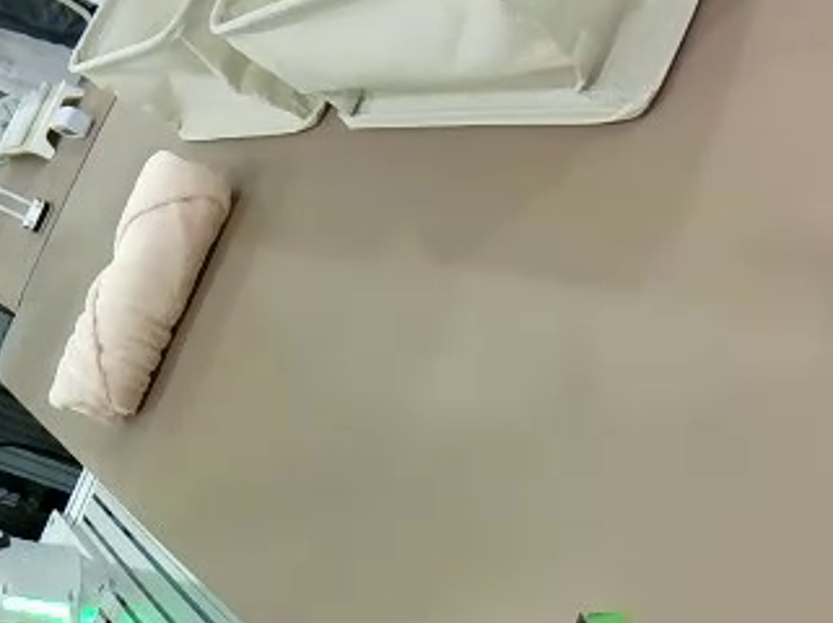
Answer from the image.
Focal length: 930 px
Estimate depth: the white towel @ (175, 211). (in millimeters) Approximately 688 millimeters.
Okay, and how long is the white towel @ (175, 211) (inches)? My estimate is 8.3 inches.
